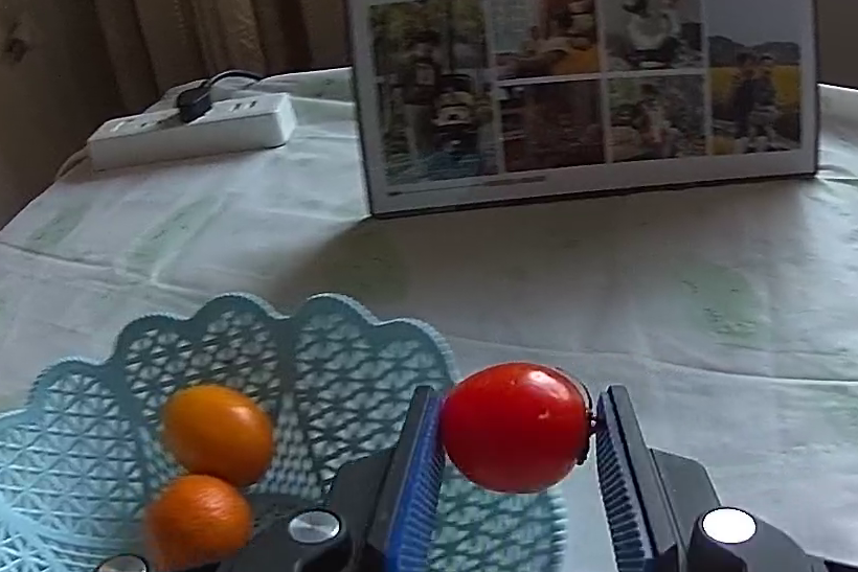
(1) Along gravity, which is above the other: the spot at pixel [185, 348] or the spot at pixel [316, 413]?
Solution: the spot at pixel [185, 348]
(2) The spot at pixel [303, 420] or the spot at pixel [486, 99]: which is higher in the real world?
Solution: the spot at pixel [486, 99]
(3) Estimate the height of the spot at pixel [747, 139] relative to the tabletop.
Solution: roughly 2.5cm
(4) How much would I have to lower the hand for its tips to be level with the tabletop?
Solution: roughly 10.2cm
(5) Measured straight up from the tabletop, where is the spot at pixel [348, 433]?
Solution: roughly 2.0cm
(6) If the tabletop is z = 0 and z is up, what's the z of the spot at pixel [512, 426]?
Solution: roughly 11.8cm
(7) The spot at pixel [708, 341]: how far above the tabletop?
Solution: roughly 0.0cm
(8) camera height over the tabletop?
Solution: roughly 20.7cm
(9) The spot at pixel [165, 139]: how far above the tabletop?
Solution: roughly 1.8cm
